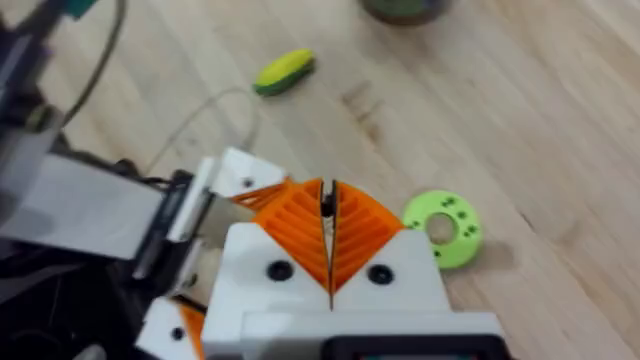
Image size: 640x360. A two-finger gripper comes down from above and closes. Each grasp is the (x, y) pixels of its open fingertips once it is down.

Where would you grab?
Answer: [[275, 57], [287, 99]]

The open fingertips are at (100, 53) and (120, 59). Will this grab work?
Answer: Yes

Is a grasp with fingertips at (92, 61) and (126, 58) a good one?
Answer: Yes

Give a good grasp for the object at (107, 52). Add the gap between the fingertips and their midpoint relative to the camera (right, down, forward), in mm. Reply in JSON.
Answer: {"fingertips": [[87, 74], [121, 68]], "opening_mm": 54, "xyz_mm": [-327, -153, 544]}

